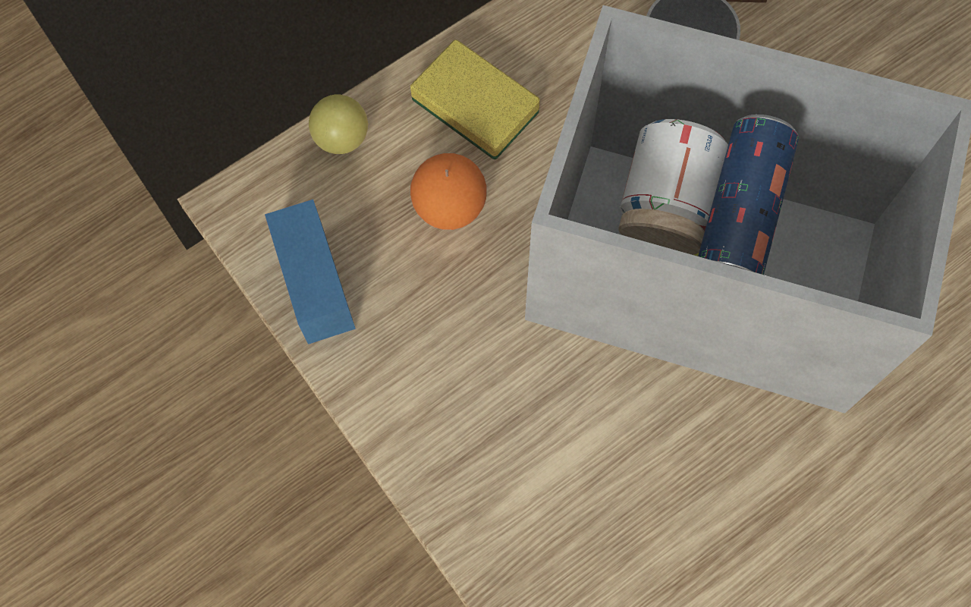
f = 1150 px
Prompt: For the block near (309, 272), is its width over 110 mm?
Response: No.

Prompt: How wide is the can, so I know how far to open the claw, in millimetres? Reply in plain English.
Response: The physical width of the can comes out to 51 mm.

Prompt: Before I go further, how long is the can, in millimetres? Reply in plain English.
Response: Measured end to end, the can is approximately 127 mm.

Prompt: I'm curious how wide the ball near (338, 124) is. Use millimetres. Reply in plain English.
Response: The ball near (338, 124) measures 55 mm across.

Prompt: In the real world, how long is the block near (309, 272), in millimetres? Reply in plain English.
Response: The real-world length of the block near (309, 272) comes to approximately 123 mm.

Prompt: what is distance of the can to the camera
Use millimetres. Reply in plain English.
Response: Relative to the camera, the can sits at a depth of 897 mm.

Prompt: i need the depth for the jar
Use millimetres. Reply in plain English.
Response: The range from the camera to the jar is 918 mm.

